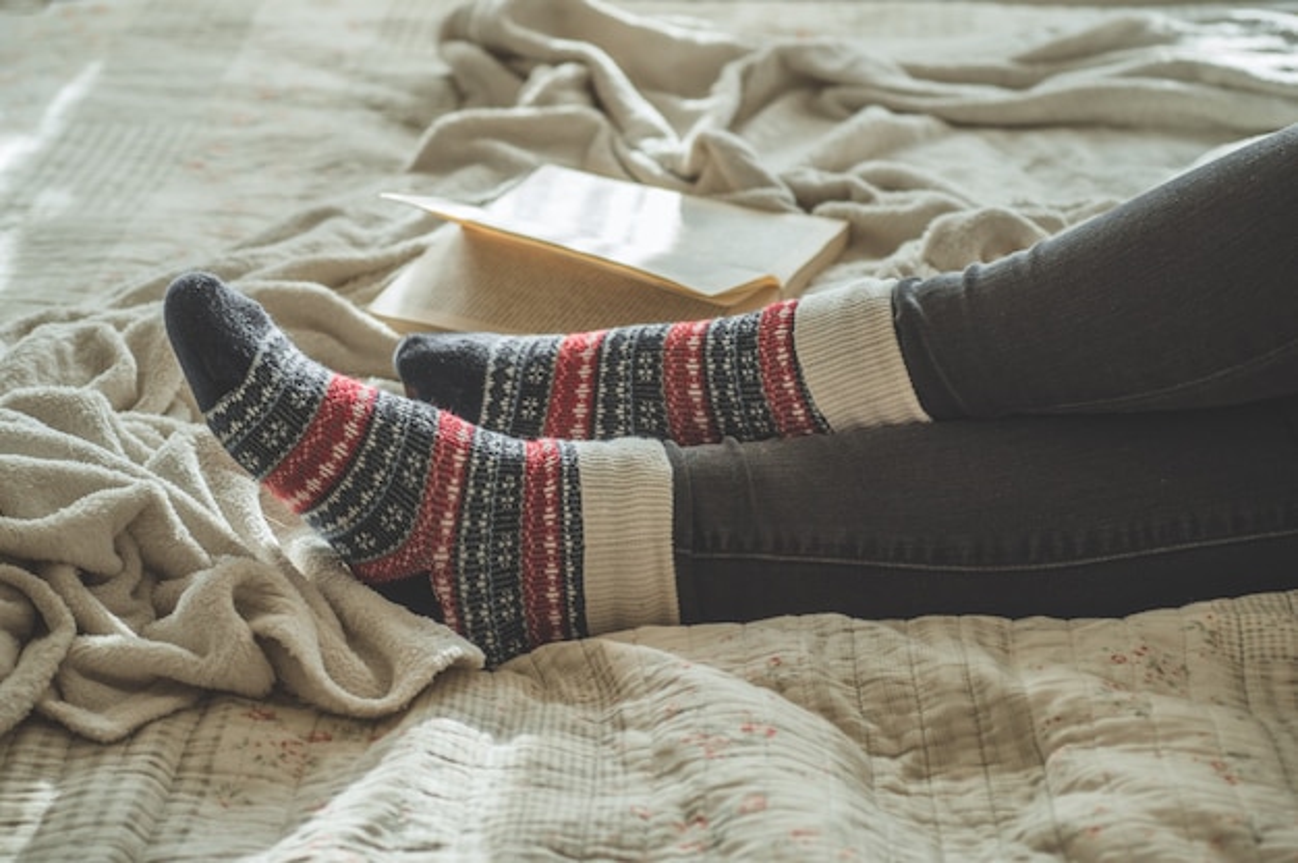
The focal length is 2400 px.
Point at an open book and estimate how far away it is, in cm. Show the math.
Position in the image: (602, 258)
Endpoints: (370, 308), (842, 245)
Apparent size = √((842 − 370)² + (308 − 245)²) = 476 px
True size ≈ 31.2 cm
Distance = focal length × true size ÷ apparent size = 2400 × 31.2 ÷ 476 = 157.3 cm
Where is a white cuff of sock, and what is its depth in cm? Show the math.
Position in the image: (627, 536)
Endpoints: (623, 438), (631, 627)
Apparent size = √((631 − 623)² + (627 − 438)²) = 189 px
True size ≈ 9.8 cm
Distance = focal length × true size ÷ apparent size = 2400 × 9.8 ÷ 189 = 124.4 cm
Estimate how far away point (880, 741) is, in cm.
116.8
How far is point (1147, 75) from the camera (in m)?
1.854
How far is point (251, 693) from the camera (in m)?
1.204
